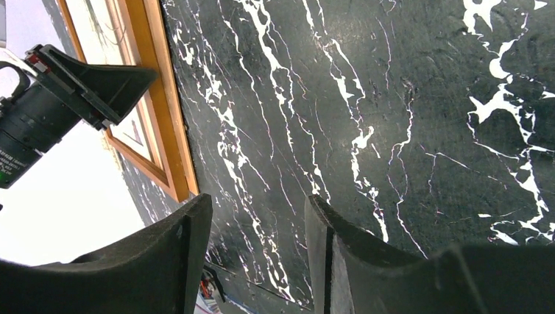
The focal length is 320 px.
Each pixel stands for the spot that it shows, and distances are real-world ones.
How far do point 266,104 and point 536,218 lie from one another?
205 mm

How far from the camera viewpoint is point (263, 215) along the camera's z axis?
1.203ft

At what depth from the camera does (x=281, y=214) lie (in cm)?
33.9

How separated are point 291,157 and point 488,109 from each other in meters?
0.16

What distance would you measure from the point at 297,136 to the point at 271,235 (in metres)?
0.15

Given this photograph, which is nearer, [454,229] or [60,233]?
[454,229]

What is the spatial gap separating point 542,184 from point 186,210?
0.554 feet

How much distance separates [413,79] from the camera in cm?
18.4

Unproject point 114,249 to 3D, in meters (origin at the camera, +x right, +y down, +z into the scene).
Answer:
(-0.042, 0.024, 0.080)

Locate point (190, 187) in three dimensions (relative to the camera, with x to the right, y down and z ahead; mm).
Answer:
(-135, 48, 492)

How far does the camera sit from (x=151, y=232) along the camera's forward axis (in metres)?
0.09

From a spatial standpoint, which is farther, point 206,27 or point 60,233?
point 60,233

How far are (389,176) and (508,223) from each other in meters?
0.07

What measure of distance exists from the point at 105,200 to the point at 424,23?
2.836ft

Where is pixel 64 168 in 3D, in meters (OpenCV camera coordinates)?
(-0.526, 0.029, 0.773)

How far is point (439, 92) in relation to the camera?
17.6 centimetres

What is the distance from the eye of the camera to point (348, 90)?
0.717 ft

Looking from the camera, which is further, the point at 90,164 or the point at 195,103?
the point at 90,164

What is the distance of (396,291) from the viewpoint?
4.8 centimetres

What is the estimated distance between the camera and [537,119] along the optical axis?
0.488 ft

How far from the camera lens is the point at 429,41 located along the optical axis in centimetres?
17.0

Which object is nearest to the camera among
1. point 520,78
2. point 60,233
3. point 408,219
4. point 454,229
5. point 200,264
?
point 200,264

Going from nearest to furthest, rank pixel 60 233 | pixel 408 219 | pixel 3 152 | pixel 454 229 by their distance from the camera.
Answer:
pixel 454 229 → pixel 408 219 → pixel 3 152 → pixel 60 233
